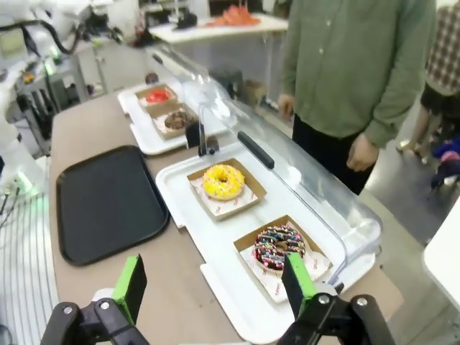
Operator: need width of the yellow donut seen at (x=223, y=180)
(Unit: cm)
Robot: about 8.6 cm
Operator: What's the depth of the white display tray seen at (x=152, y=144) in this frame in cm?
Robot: about 70.4 cm
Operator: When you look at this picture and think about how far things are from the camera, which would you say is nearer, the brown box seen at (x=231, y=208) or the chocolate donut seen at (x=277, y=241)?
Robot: the chocolate donut
